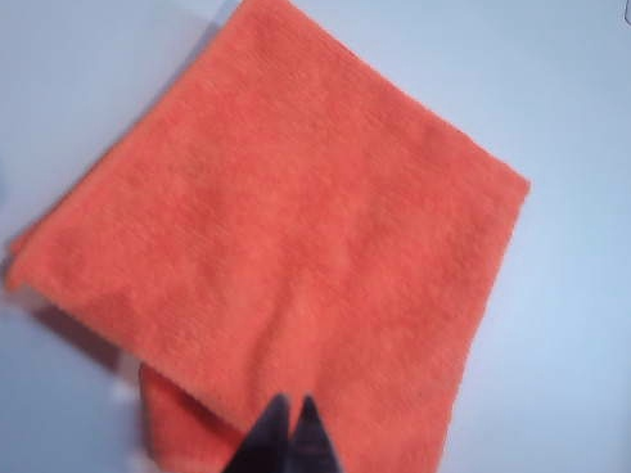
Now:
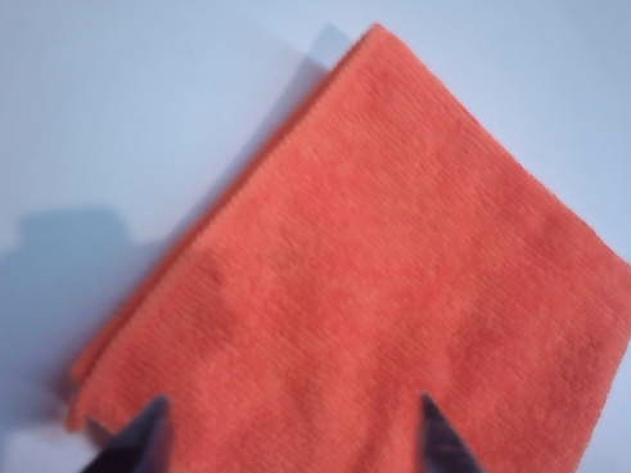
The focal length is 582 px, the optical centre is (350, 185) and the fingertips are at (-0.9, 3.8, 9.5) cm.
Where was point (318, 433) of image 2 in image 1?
[227, 303]
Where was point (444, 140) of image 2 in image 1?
[327, 71]
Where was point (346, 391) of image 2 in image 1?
[253, 271]
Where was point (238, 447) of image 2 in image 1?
[156, 313]
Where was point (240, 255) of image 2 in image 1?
[153, 165]
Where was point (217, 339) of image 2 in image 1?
[136, 230]
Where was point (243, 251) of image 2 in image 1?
[155, 162]
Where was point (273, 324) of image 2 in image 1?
[185, 220]
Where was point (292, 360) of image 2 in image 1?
[203, 247]
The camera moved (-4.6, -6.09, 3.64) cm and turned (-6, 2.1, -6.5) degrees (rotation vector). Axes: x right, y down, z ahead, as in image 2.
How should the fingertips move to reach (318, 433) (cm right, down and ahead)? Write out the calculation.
In image 1: (227, 303)
Lens distortion: small
Without the rotation = (227, 303) rotated by (6, -2.1, 6.5) degrees = (197, 226)
Parallax in y = 226 − 433 = -207 px
Pixels from centre = 226 − 185 = 41 px
Depth = (focal length × move down − pixels from centre × move ahead) / parallax = (582 × (-6.09) − 41 × 3.64) / (-207) = (-3544.38 − 149.24) / (-207) = -3693.62 / (-207) = 17.8 cm
Right of the camera = (x − centre x) × depth / focal length = (318 − 350) × 17.8 / 582 = -1.0 cm
Down from the camera = (y − centre y) × depth / focal length = (433 − 185) × 17.8 / 582 = 7.6 cm
From the fingertips = (right, down, depth) − fingertips = (-1.0, 7.6, 17.8) − (-0.9, 3.8, 9.5) = (-0.1, 3.8, 8.3) cm
Between the fingers? no
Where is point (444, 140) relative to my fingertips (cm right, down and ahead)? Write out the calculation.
In image 1: (327, 71)
Lens distortion: small
Without the rotation = (327, 71) rotated by (6, -2.1, 6.5) degrees = (322, 3)
Parallax in y = 3 − 140 = -137 px
Pixels from centre = 3 − 185 = -182 px
Depth = (focal length × move down − pixels from centre × move ahead) / parallax = (582 × (-6.09) − (-182) × 3.64) / (-137) = (-3544.38 − (-662.48)) / (-137) = -2881.9 / (-137) = 21.0 cm
Right of the camera = (x − centre x) × depth / focal length = (444 − 350) × 21.0 / 582 = 3.4 cm
Down from the camera = (y − centre y) × depth / focal length = (140 − 185) × 21.0 / 582 = -1.6 cm
From the fingertips = (right, down, depth) − fingertips = (3.4, -1.6, 21.0) − (-0.9, 3.8, 9.5) = (4.3, -5.4, 11.5) cm
Between the fingers? no
